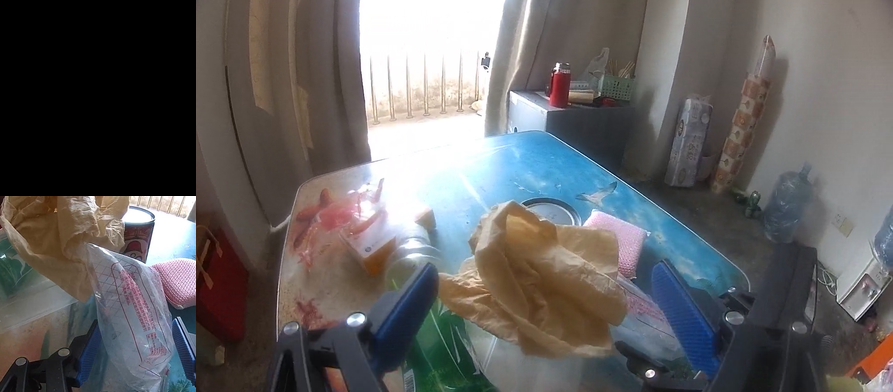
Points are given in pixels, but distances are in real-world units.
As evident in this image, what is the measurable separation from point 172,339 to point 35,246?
0.381 ft

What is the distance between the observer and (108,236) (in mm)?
94

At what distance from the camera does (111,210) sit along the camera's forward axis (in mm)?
100

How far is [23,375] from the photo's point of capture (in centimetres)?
6.5

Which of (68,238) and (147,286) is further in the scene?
(147,286)

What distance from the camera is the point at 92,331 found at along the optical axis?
0.328 ft

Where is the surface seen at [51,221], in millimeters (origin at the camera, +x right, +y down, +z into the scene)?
(-36, -51, 101)

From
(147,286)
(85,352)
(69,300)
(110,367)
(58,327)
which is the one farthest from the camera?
(69,300)

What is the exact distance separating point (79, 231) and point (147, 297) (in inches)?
2.57

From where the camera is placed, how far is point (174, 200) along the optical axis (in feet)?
5.43

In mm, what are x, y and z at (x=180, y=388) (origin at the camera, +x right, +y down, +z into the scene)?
(76, 98, 119)

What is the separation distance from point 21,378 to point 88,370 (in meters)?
0.04

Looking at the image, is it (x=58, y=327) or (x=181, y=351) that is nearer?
(x=181, y=351)

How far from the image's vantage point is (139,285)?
0.11m

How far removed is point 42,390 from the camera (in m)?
0.12

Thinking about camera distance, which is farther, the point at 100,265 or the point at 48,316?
the point at 48,316

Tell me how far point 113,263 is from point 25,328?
0.428 ft

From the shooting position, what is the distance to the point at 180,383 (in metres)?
0.12

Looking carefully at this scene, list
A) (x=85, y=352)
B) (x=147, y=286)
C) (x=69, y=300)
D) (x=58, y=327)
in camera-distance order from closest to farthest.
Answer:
(x=85, y=352) → (x=147, y=286) → (x=58, y=327) → (x=69, y=300)

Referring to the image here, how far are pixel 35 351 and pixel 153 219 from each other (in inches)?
7.75

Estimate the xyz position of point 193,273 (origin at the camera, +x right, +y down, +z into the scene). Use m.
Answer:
(0.134, -0.028, 0.188)

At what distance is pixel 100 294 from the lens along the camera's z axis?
100 millimetres

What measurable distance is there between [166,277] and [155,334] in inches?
4.52
